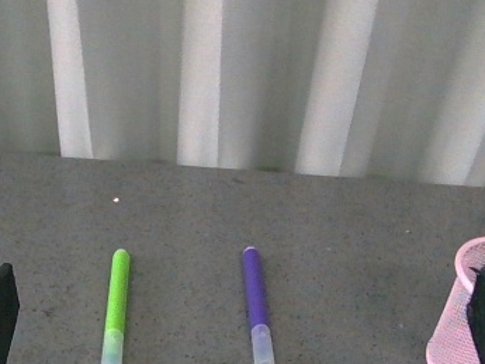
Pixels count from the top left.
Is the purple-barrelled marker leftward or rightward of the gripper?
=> I'm going with right.
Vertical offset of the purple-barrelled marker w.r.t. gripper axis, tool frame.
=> The purple-barrelled marker is 26.4 centimetres down.
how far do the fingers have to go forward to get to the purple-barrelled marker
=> Estimated 24.1 centimetres.
